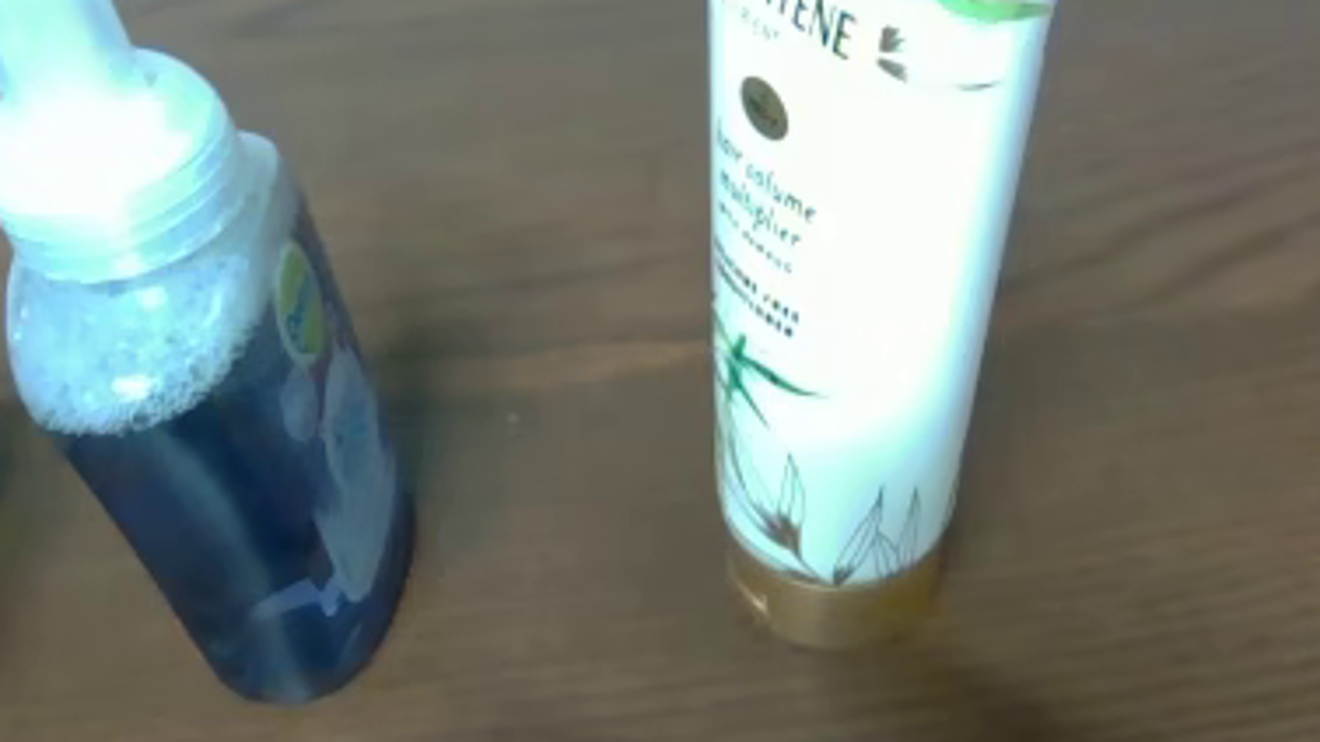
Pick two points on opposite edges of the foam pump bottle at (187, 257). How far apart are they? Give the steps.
True size ~ 5.5 cm
Edges: (9, 321), (305, 215)
Apparent size = sqrt((305 - 9)**2 + (321 - 215)**2) = 314 px
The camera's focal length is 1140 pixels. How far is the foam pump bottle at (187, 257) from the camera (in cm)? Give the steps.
Depth = focal length * true size / apparent size = 1140 * 5.5 / 314 = 20.0 cm
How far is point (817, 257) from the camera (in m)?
0.172
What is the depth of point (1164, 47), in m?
0.390
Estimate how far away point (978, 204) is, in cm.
16.5
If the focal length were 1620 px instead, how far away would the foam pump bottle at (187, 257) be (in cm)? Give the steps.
Depth = focal length * true size / apparent size = 1620 * 5.5 / 314 = 28.4 cm
